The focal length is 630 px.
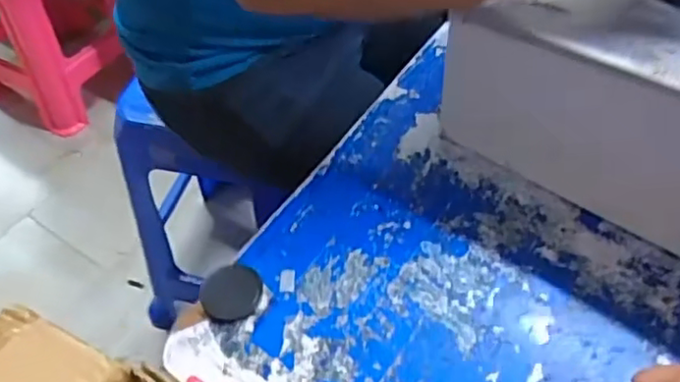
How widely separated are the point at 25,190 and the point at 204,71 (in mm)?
1065

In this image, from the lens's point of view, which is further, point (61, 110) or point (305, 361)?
point (61, 110)

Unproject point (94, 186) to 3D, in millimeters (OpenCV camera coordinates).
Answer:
(-633, -15, 1614)

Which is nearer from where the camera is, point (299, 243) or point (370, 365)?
point (370, 365)

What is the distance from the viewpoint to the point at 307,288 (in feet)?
1.760

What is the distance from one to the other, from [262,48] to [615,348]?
1.565ft

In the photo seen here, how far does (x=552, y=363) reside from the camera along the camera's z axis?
492mm

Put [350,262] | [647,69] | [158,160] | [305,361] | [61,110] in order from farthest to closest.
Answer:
[61,110], [158,160], [350,262], [305,361], [647,69]

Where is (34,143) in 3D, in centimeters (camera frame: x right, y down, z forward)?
(-81.1, -12.7, 164.5)

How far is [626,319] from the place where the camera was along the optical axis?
1.672 feet

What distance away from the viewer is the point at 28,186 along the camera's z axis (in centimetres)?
159.1

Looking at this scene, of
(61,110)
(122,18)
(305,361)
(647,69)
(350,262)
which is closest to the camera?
(647,69)

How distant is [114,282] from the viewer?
4.459ft

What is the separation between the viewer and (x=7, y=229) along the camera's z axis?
147.1cm

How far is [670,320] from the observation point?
51.0 centimetres

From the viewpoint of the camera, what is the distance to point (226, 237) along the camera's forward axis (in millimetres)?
1505

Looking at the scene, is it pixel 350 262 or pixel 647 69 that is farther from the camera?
pixel 350 262

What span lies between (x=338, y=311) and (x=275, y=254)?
7.5cm

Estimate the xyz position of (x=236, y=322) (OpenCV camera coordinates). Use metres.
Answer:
(-0.084, 0.103, 0.517)

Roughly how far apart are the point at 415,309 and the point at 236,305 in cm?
14.4

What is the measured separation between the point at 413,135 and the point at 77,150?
1.261 m

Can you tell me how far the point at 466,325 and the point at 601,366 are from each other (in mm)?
98

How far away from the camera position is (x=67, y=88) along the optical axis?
1.619m
